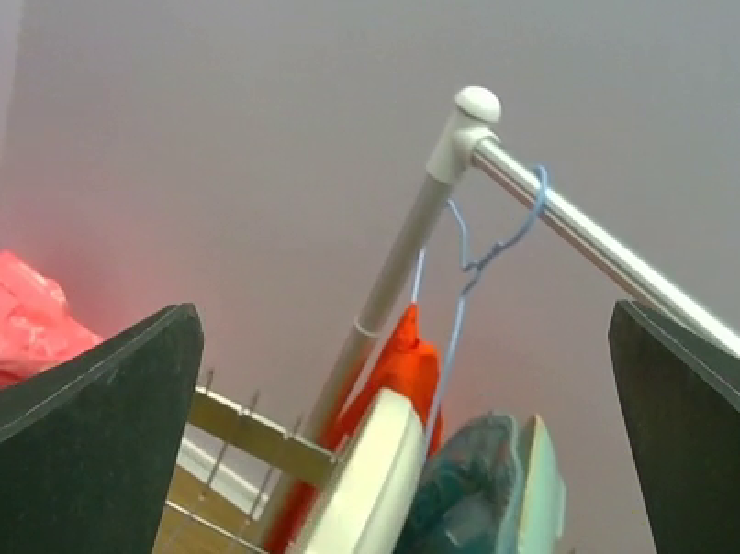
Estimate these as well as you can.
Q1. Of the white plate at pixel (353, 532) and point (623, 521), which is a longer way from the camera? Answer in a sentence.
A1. Comparing the white plate at pixel (353, 532) with point (623, 521), the object at greater depth is point (623, 521).

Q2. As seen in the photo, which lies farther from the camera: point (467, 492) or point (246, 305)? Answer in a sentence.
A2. Of the two, point (467, 492) and point (246, 305), the farther is point (246, 305).

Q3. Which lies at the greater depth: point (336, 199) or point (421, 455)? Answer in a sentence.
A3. Between point (336, 199) and point (421, 455), the greater distance from the camera belongs to point (336, 199).

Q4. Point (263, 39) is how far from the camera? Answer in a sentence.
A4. Seen from the camera, point (263, 39) lies at a depth of 0.694 m.

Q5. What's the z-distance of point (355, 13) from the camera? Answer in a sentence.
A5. Along the camera's viewing axis, point (355, 13) is 0.645 m out.

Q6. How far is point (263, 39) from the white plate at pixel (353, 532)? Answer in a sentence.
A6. Point (263, 39) and the white plate at pixel (353, 532) are 0.559 m apart.

